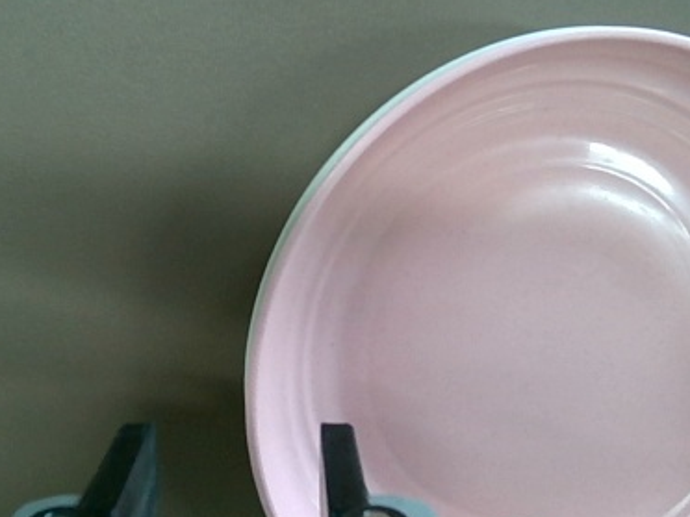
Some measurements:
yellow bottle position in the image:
yellow bottle not visible
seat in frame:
no
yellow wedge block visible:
no
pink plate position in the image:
x=572, y=317
